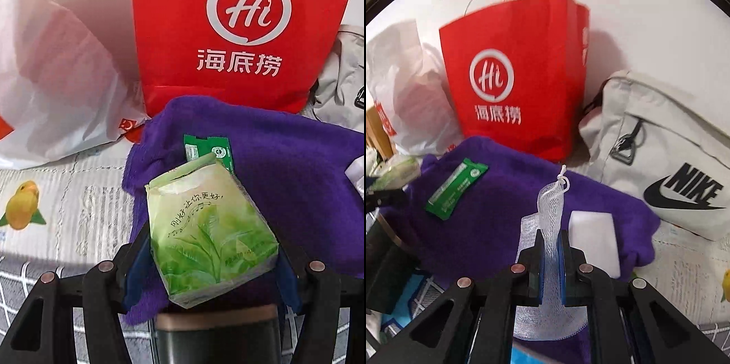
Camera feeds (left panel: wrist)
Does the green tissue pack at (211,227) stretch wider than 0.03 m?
Yes
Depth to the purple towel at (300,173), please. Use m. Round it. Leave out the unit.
0.24
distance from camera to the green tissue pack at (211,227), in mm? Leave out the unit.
95
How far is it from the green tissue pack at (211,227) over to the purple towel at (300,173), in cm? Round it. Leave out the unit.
19
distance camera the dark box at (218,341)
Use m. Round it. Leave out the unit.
0.10
